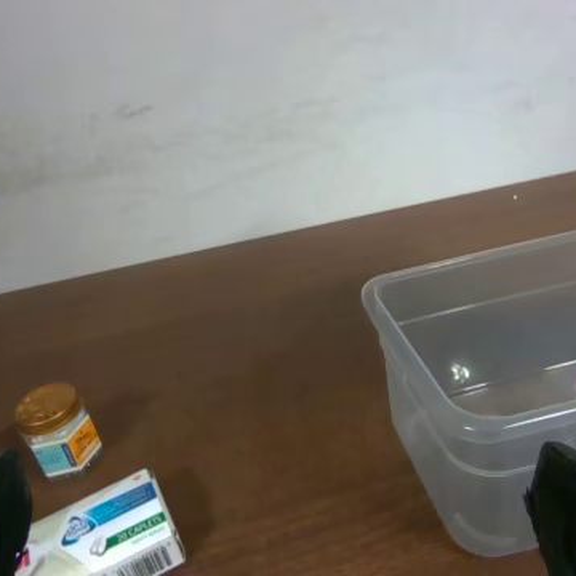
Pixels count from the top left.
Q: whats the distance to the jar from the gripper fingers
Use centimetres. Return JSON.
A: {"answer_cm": 26.3}
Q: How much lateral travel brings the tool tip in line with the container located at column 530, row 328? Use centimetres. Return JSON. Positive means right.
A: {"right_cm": 15.8}
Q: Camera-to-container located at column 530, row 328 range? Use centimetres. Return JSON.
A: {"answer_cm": 33.5}
